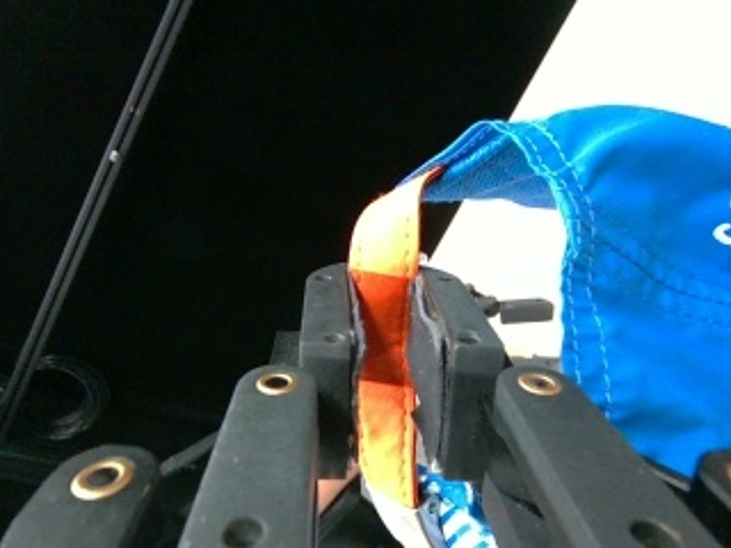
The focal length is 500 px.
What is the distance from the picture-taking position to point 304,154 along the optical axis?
3.953ft

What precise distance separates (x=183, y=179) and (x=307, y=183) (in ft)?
0.966

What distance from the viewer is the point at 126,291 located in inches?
46.78

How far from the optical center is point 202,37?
3.432ft

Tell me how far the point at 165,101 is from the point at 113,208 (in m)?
0.272

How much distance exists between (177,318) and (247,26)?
72.2 centimetres

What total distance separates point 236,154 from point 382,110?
1.219ft

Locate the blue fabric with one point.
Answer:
[688, 275]

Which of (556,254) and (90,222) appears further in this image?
(90,222)

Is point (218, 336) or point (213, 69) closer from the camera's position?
point (213, 69)

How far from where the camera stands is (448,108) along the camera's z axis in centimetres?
126.9

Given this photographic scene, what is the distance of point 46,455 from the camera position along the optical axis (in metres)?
1.182

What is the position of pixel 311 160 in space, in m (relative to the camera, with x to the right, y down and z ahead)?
(-0.133, -0.278, 1.216)

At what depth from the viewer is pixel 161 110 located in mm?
1068

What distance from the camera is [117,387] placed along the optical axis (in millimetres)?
1276

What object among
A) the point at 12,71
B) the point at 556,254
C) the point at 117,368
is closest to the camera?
the point at 556,254

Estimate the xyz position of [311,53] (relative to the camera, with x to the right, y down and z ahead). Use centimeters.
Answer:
(-12.4, -50.5, 112.8)

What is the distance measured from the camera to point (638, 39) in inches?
19.04
